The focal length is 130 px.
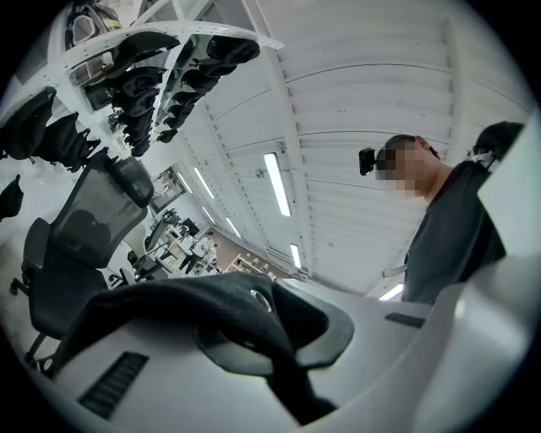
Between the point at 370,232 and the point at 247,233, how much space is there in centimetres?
480.5

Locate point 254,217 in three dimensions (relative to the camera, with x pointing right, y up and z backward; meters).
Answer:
(-0.503, -0.022, -4.223)

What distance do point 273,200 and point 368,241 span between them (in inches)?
88.34

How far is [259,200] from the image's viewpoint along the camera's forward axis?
3.451 meters

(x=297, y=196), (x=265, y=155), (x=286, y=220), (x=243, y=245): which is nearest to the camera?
(x=265, y=155)

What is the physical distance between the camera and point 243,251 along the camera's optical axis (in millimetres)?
5634

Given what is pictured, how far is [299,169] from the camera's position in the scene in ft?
6.367

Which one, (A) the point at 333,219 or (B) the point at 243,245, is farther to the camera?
(B) the point at 243,245

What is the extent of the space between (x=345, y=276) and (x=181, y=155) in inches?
304.50

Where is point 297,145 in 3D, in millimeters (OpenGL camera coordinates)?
(414, 1057, -1729)

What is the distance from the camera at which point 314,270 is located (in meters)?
4.256

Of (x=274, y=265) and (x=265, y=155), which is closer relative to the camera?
(x=265, y=155)

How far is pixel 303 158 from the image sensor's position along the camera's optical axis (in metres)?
1.885

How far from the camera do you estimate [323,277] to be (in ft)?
13.906

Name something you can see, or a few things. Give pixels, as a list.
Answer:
- metal eyelet (259, 300)
- chair (72, 253)

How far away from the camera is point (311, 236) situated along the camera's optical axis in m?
3.098

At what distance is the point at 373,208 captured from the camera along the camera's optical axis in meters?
1.659

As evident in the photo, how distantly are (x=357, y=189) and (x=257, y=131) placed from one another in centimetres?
191.8
